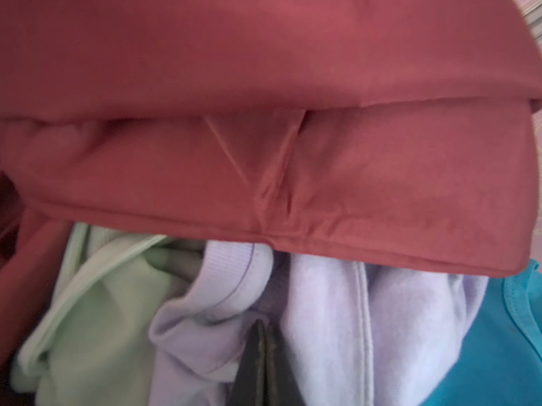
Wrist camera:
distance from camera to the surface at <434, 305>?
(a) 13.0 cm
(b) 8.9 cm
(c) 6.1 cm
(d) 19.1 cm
(b) 8.9 cm
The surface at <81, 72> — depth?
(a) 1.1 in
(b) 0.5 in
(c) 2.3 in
(c) 2.3 in
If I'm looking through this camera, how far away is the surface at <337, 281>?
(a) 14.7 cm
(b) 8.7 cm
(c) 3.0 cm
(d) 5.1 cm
(b) 8.7 cm
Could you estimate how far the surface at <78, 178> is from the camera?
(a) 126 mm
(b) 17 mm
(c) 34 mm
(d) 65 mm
(d) 65 mm
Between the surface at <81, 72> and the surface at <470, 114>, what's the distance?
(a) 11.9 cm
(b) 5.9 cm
(a) 11.9 cm
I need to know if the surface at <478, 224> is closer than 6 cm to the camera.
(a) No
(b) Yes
(a) No
